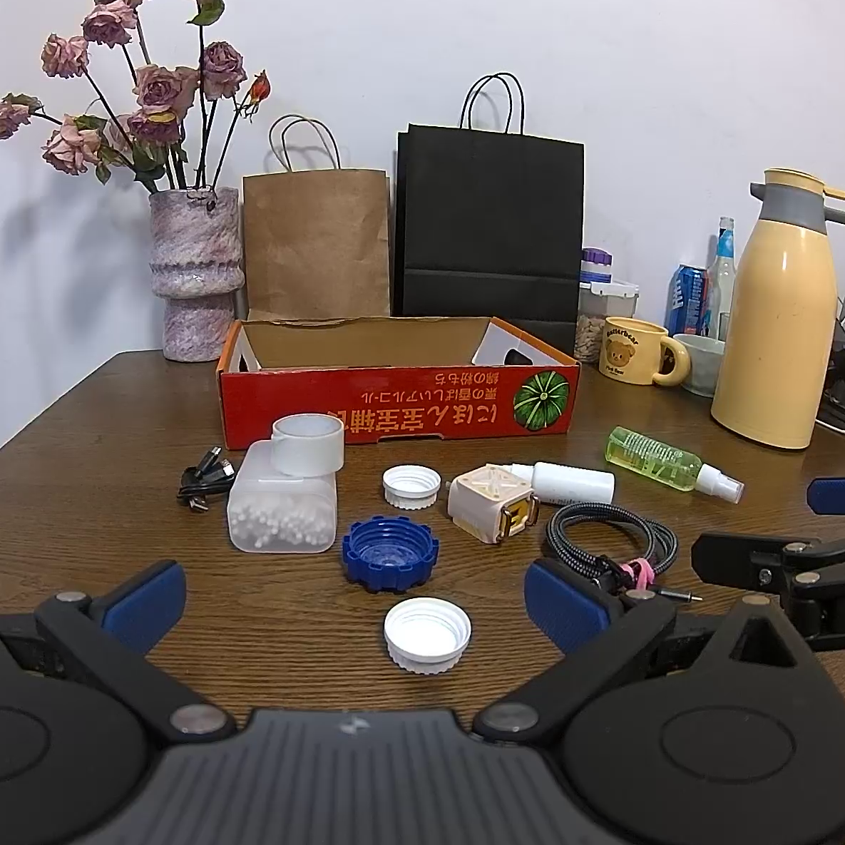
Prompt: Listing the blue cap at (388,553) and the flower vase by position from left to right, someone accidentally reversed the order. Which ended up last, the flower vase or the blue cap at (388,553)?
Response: the flower vase

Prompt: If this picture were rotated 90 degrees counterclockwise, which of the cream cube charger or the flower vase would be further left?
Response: the flower vase

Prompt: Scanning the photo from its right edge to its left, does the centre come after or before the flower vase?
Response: before

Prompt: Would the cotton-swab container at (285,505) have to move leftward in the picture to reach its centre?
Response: no

